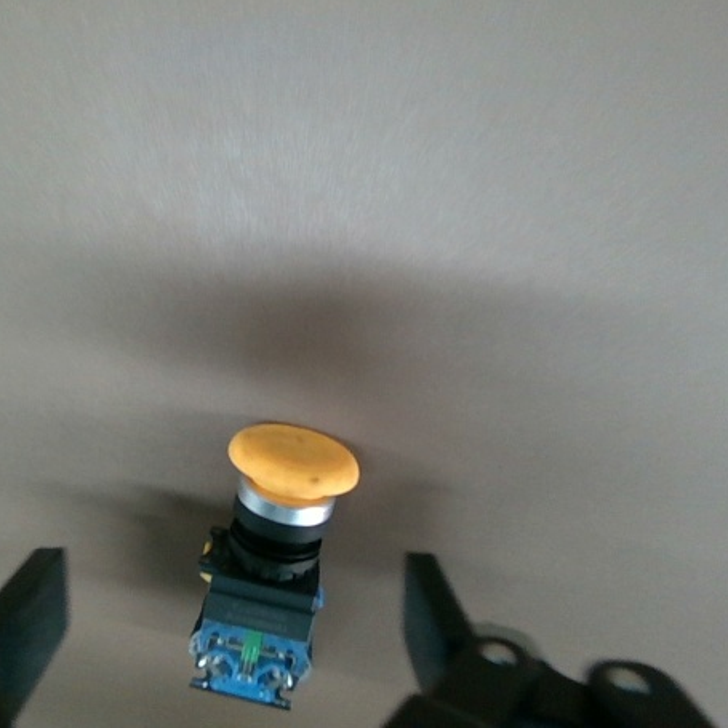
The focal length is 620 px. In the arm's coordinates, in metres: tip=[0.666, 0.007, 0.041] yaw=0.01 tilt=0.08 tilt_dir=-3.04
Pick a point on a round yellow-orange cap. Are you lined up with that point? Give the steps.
Round yellow-orange cap: pixel (293, 463)
Where the gripper would land: (249, 539)
Offset right in the image: about 0.013 m
Offset up in the image: about 0.023 m
Image right, in the arm's axes = (cos(yaw), sin(yaw)) = (cos(0.01), sin(0.01)) = (1.000, 0.010)
Image up, in the arm's axes = (-sin(yaw), cos(yaw)) = (-0.010, 1.000)
Move = offset right * image right + offset up * image up = 0.013 * (1.000, 0.010) + 0.023 * (-0.010, 1.000) = (0.013, 0.023) m
Goal = tip + move = (0.666, 0.007) + (0.013, 0.023) = (0.679, 0.030) m
Distance to move = sqrt(0.013^2 + 0.023^2) = 0.026 m
Lined up (within 0.02 m)? 0.026 >= 0.02, so no
